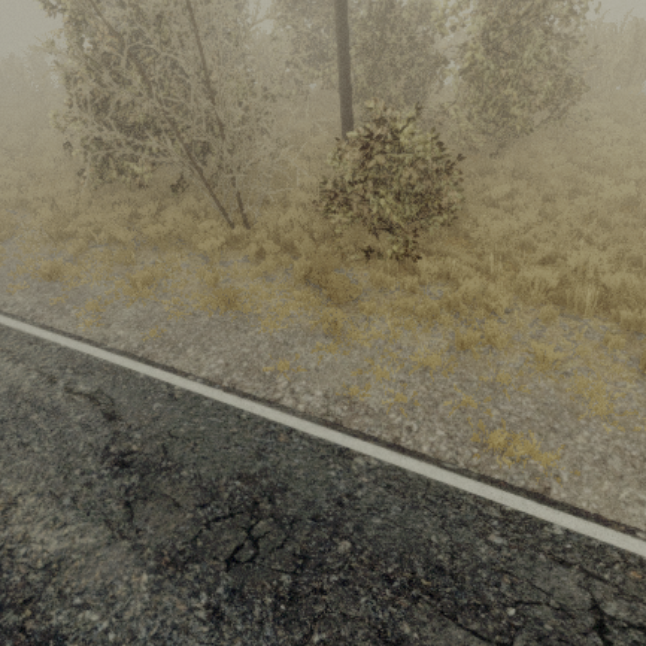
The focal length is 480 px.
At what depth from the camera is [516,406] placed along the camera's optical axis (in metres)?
6.44

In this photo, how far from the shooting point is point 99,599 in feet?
16.5

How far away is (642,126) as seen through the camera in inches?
463

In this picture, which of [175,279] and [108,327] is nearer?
[108,327]

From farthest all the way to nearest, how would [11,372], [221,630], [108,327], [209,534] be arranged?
1. [108,327]
2. [11,372]
3. [209,534]
4. [221,630]

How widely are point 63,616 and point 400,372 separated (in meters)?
4.88

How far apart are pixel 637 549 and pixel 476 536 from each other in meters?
1.52

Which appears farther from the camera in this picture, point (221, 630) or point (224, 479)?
point (224, 479)

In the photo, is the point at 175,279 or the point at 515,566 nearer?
the point at 515,566

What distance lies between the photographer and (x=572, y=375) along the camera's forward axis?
6703mm

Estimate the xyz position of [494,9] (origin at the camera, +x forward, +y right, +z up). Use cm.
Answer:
(877, 324, 594)

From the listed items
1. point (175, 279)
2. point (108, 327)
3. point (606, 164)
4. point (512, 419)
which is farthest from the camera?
point (606, 164)

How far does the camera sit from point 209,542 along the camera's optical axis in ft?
17.5

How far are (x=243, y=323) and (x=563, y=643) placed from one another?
5954 millimetres

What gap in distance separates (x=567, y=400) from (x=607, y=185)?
547cm

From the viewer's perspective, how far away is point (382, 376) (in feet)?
23.1

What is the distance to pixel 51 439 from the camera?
21.8 ft

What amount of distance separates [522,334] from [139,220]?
944 cm

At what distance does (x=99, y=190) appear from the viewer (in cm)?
1273

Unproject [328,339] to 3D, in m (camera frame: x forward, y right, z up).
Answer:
(7.78, 0.09, -0.25)

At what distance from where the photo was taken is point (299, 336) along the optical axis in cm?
791

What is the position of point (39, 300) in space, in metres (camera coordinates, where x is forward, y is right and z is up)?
(9.58, -5.78, 0.47)

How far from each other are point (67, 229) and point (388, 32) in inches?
358
